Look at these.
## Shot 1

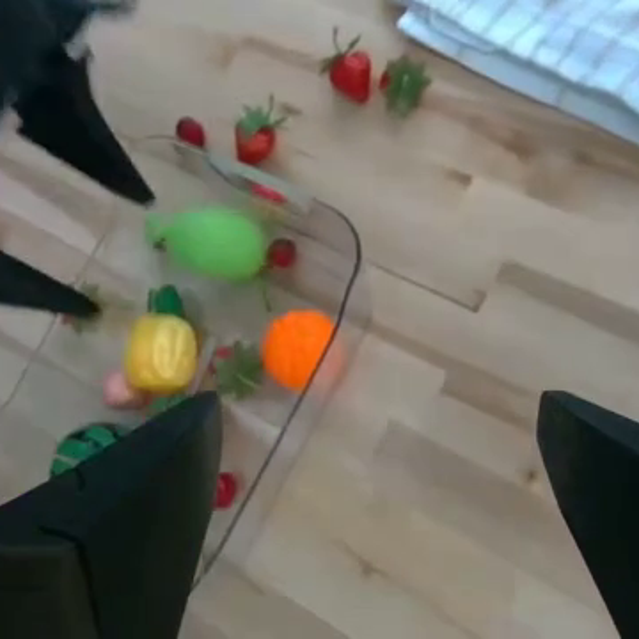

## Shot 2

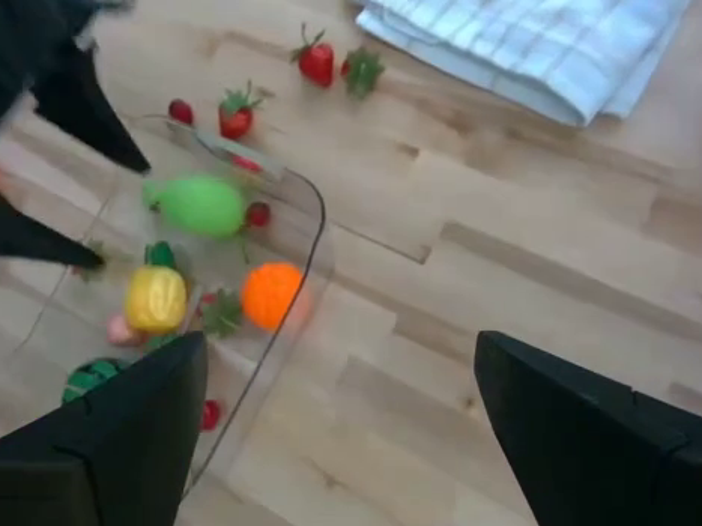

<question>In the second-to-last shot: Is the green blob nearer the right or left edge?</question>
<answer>left</answer>
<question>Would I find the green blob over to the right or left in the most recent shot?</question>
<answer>left</answer>
